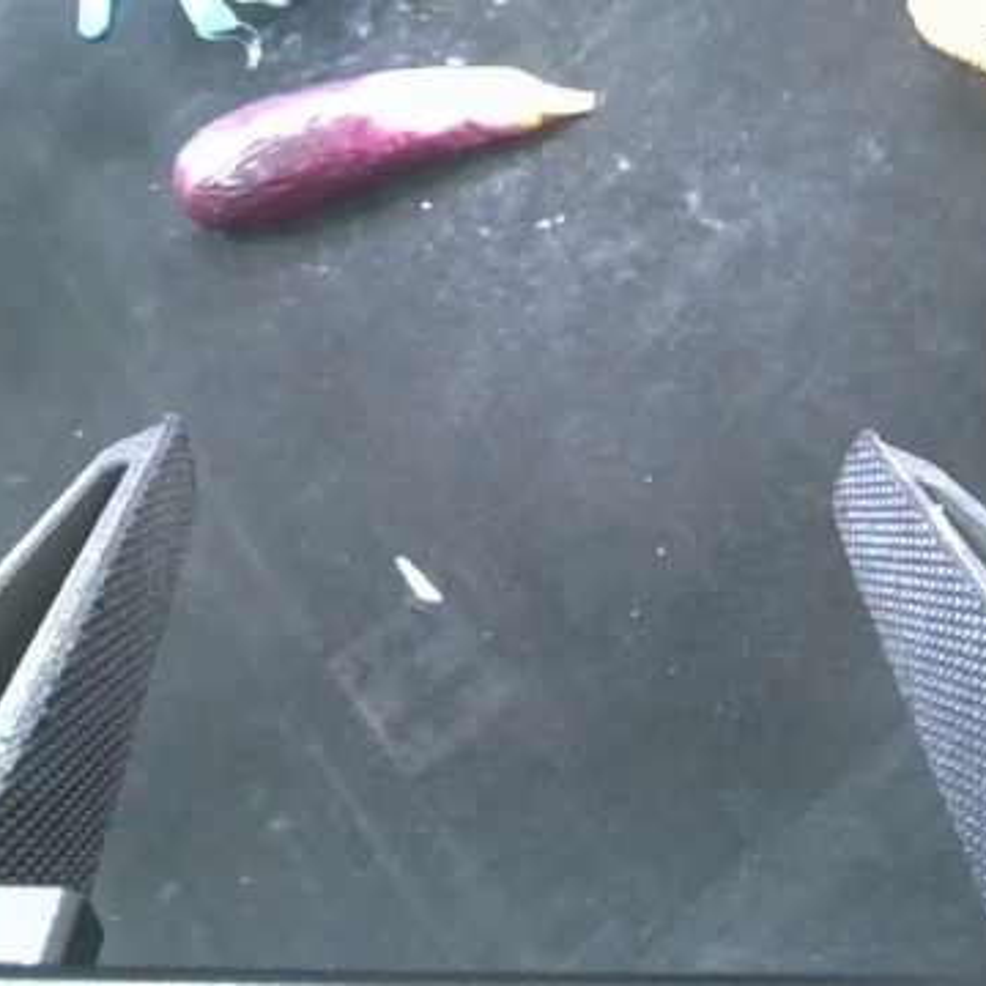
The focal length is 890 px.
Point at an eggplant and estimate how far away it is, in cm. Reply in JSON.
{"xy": [360, 138], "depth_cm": 35.0}
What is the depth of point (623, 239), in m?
0.334
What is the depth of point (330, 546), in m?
0.325
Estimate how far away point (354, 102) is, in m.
0.350
